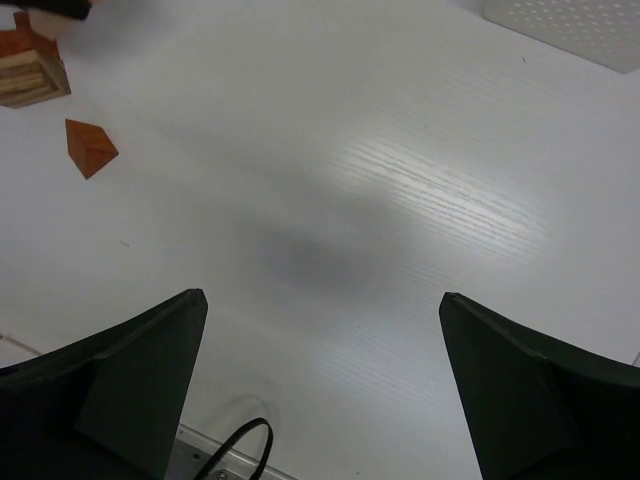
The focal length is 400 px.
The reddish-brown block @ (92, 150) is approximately 3.7 centimeters in width.
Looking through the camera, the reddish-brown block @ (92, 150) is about 31.8 centimeters away.
